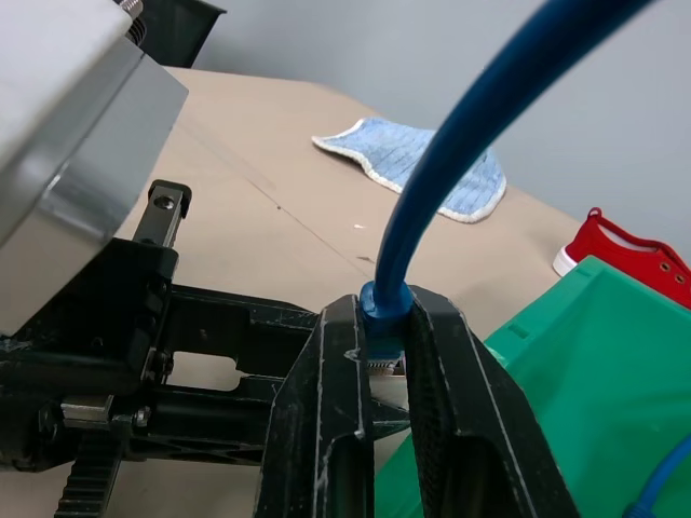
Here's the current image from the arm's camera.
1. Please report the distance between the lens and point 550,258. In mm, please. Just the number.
409
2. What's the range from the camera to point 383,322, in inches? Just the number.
3.3
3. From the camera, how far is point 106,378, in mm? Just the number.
89
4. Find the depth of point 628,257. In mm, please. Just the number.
363
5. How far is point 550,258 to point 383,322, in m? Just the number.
0.378
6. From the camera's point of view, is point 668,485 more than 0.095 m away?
Yes.
